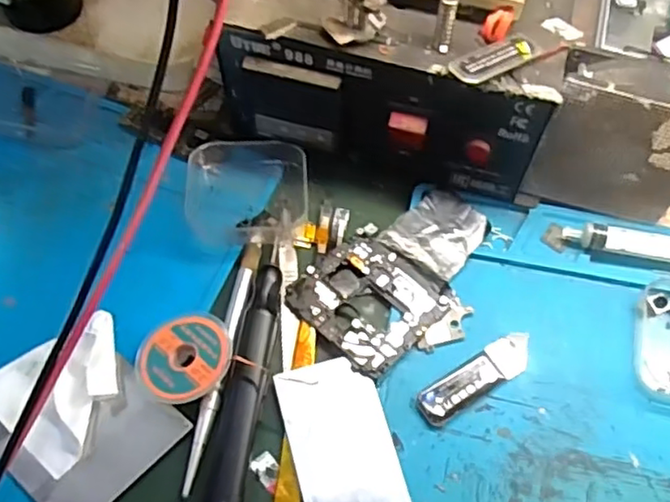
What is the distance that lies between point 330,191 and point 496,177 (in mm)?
91

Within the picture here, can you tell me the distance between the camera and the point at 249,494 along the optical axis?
0.924 ft

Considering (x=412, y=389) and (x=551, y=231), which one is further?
(x=551, y=231)

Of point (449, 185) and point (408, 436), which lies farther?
point (449, 185)

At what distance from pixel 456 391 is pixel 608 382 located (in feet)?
0.26

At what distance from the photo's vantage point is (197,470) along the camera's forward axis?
285 mm

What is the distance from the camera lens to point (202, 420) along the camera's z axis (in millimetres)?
295

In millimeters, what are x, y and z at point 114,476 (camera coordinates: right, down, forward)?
(-97, 101, 285)

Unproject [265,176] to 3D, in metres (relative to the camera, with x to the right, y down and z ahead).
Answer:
(-0.038, -0.041, 0.371)

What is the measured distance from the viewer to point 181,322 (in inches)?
12.46

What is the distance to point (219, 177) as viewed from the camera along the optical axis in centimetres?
36.5

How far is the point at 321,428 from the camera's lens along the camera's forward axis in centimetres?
29.4

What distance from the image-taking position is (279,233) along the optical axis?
0.35 m

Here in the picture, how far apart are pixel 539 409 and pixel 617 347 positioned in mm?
55

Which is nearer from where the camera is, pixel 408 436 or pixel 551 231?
pixel 408 436

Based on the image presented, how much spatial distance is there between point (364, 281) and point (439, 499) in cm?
11.5

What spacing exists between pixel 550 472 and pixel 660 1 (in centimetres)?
35.2

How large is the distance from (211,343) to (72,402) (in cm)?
6.8

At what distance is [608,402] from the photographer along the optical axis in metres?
0.30

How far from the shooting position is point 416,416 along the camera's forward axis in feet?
0.97

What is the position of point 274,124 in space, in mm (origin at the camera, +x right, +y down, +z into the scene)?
(-31, -66, 350)
